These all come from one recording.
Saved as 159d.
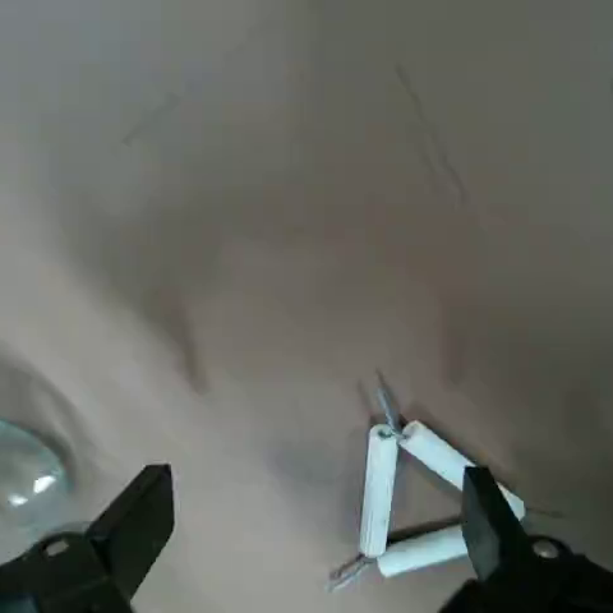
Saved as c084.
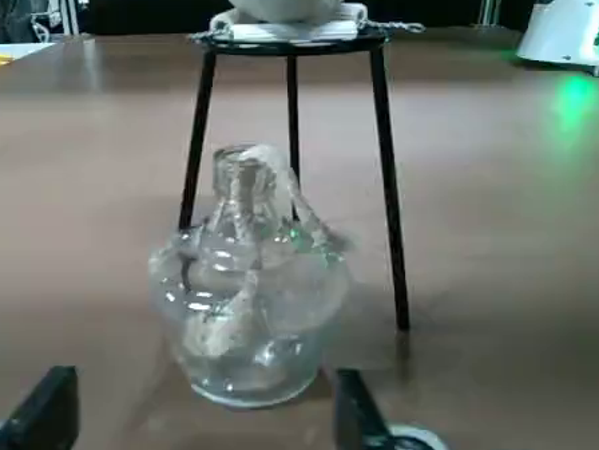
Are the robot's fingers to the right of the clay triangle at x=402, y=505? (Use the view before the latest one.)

no

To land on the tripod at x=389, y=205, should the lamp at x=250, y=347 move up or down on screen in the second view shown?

up

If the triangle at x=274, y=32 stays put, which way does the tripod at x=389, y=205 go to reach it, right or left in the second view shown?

left

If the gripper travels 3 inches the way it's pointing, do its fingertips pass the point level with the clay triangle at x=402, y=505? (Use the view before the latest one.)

yes

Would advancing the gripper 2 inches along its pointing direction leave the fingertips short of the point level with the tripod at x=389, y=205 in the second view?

yes

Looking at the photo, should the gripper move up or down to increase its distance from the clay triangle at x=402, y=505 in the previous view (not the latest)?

up

